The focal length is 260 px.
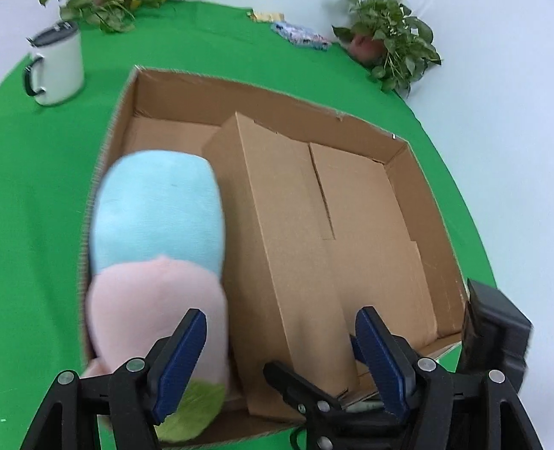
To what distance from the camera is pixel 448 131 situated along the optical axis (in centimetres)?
78.6

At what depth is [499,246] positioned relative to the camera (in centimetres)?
60.5

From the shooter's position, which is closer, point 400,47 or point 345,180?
point 345,180

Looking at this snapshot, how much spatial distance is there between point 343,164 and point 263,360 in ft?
1.129

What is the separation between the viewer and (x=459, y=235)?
0.555 m

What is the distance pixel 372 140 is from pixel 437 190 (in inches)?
12.23

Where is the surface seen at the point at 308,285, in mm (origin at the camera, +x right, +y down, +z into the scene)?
(26, 50, 213)

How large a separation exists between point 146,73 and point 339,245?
0.339 meters

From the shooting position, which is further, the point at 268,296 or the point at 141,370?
the point at 268,296

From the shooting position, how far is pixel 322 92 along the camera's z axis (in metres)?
0.600

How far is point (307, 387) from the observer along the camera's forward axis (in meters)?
0.143

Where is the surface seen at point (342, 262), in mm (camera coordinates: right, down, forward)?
(86, 48, 334)

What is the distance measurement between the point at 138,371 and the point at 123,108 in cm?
28.2

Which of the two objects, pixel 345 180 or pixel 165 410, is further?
pixel 345 180

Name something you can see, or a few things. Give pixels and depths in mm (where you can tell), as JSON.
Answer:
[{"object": "green cloth", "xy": [14, 211]}, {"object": "white mug", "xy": [57, 65]}, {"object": "big open carton", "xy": [261, 94], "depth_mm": 330}, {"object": "long closed cardboard box", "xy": [279, 223], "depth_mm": 225}]

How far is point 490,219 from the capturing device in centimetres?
64.0

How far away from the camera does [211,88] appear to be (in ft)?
1.008

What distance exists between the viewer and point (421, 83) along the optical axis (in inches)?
34.46
